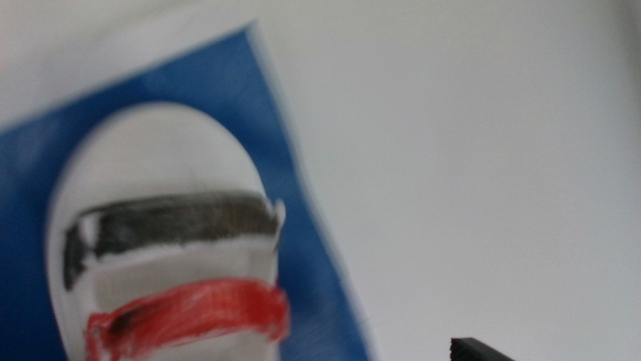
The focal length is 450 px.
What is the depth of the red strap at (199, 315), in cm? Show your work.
Actual size ~ 5.7 cm
Endpoints: (86, 331), (288, 304)
Size in the image = sqrt((288 - 86)**2 + (331 - 304)**2) = 204 px
Distance from the camera = focal length * actual size / size in the image = 450 * 5.7 / 204 = 12.6 cm
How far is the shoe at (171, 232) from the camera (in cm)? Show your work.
Actual size ~ 6.4 cm
Endpoints: (48, 232), (278, 232)
Size in the image = 278 - 48 = 230 px
Distance from the camera = focal length * actual size / size in the image = 450 * 6.4 / 230 = 12.5 cm
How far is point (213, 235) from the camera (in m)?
0.13
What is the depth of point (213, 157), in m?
0.14
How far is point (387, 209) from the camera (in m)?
0.17
